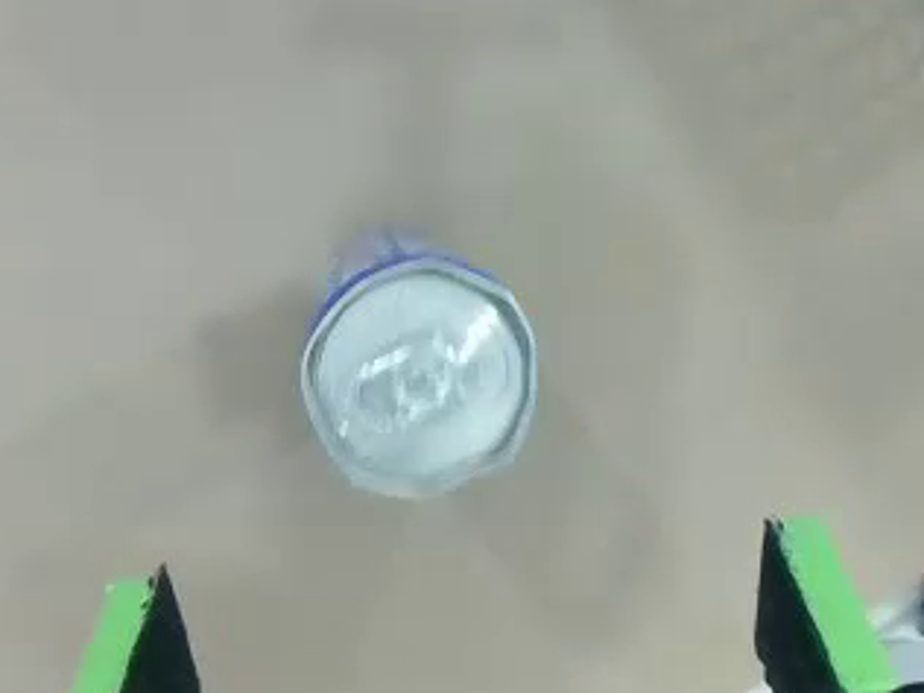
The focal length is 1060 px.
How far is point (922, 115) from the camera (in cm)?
35.9
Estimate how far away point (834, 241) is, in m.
0.362
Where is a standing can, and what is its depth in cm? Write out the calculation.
Location: (422, 378)
Endpoints: (389, 496), (449, 257)
Apparent span = √((449 - 389)² + (496 - 257)²) = 246 px
Physical span ≈ 5.4 cm
Distance from the camera = focal length · physical span / apparent span = 1060 · 5.4 / 246 = 23.3 cm
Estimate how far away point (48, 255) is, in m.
0.344
